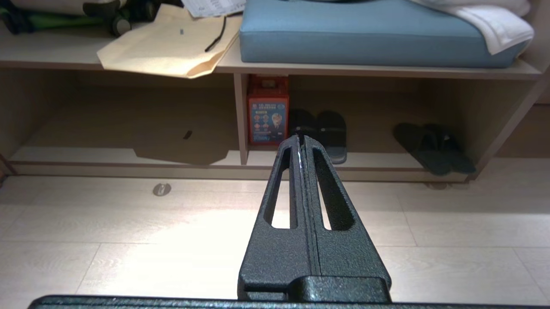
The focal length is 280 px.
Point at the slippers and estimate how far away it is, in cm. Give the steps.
Pixel: (434, 148)
Opposite edges: (408, 122), (461, 173)
Size in the image = √((461 − 408)² + (173 − 122)²) = 74 px
Real size ≈ 26.5 cm
Distance = focal length × real size ÷ size in the image = 280 × 26.5 ÷ 74 = 100.3 cm
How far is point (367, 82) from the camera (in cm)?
126.4
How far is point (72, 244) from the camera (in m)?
0.80
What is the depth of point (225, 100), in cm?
120.5
